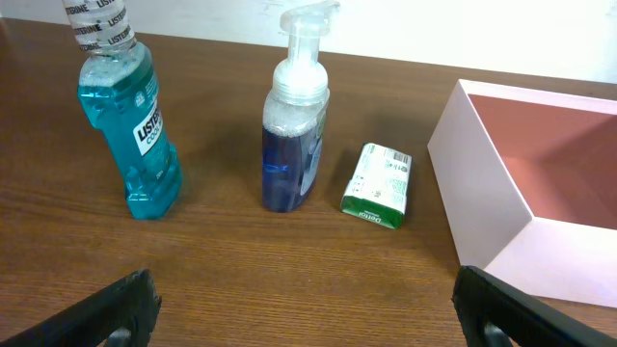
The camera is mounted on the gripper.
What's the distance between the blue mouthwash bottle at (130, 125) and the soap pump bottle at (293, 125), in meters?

0.114 meters

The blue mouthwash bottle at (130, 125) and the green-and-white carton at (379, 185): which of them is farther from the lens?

The green-and-white carton

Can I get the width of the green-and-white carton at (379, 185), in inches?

2.2 inches

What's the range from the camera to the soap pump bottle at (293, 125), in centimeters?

23.4 centimeters

